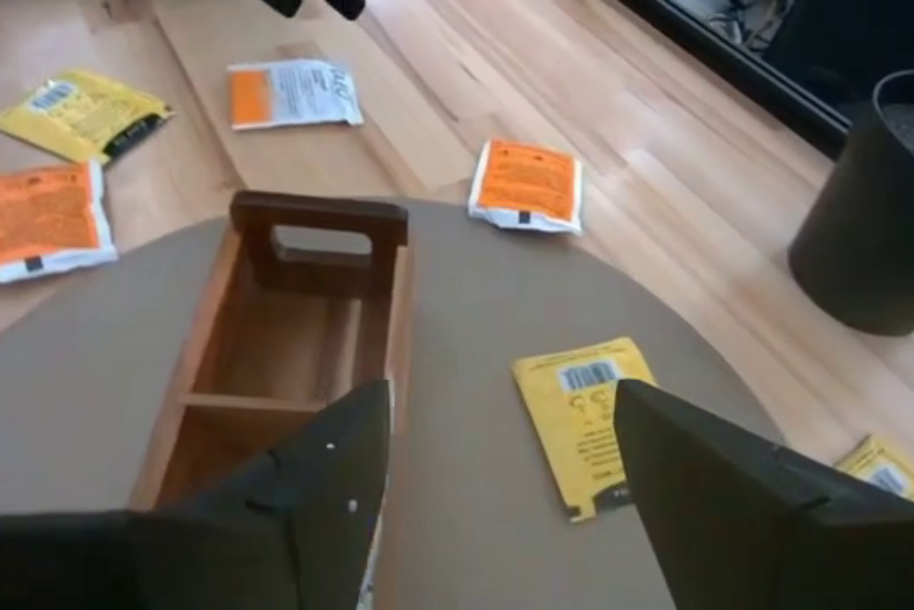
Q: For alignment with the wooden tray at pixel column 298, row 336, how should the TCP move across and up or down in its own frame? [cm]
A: left by 8.1 cm, down by 4.2 cm
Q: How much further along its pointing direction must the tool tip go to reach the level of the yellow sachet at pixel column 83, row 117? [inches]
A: roughly 9.4 in
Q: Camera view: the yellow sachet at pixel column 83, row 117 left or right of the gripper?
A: left
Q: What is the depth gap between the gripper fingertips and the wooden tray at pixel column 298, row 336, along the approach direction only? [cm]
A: roughly 12.9 cm
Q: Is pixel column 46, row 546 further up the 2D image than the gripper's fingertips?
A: no
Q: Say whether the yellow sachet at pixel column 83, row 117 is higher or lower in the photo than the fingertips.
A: higher
